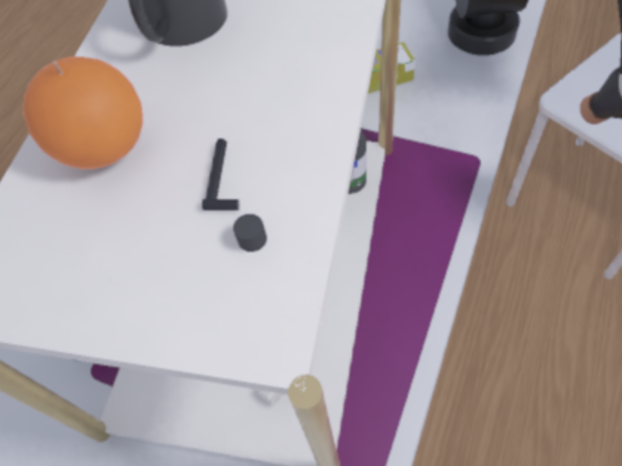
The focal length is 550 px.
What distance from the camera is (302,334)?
349 mm

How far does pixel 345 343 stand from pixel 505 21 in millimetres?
604

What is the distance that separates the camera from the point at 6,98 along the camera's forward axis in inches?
93.03

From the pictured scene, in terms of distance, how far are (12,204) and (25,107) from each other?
0.262ft

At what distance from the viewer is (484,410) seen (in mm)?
1506

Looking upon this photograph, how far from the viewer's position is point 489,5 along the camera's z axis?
850mm

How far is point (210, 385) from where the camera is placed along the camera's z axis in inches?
25.11

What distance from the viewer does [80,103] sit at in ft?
1.248

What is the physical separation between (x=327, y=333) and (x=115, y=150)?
0.350 metres

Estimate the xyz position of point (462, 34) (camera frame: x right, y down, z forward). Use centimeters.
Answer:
(24.5, -31.9, 90.2)

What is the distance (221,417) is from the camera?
0.616 metres

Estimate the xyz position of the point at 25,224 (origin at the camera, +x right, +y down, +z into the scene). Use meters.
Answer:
(-0.211, -0.006, 0.415)

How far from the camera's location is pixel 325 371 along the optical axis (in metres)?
0.634

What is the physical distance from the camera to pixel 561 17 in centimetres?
234.7

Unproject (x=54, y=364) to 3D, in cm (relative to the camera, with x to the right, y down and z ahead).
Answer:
(-31.7, 16.3, 68.7)
